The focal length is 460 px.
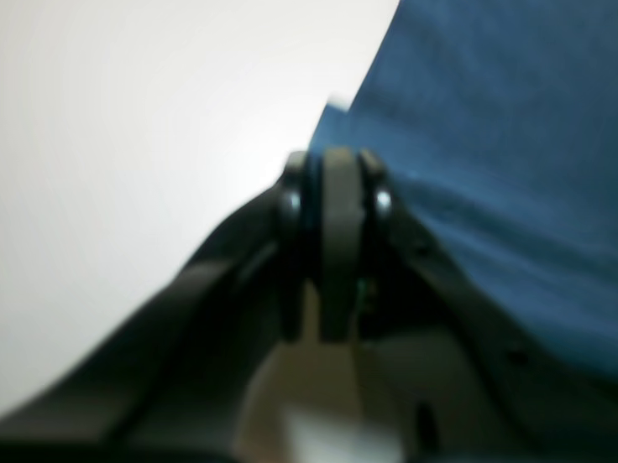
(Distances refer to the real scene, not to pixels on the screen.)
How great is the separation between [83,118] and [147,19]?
63mm

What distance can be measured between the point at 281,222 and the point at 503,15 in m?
0.24

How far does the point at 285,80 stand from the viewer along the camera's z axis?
226 mm

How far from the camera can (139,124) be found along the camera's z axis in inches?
8.15

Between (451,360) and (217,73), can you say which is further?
(217,73)

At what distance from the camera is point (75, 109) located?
0.674 ft

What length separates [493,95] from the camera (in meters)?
0.24

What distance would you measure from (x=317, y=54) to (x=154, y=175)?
10.4cm

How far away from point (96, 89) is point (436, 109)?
16.7cm

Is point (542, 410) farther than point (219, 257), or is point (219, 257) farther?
point (219, 257)

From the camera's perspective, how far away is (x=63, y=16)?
220 mm

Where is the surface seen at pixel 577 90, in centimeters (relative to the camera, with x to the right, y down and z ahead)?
(15.5, -8.2, 25.3)

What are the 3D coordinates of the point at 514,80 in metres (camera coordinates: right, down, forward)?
(0.116, -0.086, 0.250)

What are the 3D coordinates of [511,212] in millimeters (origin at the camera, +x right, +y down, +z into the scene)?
(96, -9, 213)

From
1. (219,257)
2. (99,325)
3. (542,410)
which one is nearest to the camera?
(542,410)

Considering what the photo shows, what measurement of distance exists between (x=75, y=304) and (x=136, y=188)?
52 mm

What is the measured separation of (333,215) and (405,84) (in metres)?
0.16

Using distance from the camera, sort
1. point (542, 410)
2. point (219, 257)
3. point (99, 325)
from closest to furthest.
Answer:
point (542, 410), point (219, 257), point (99, 325)

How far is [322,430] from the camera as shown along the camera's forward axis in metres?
0.18

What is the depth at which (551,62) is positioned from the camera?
25.7 centimetres

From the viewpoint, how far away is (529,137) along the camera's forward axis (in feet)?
0.79

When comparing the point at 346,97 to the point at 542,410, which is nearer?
the point at 542,410

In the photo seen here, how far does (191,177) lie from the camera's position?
0.661 ft
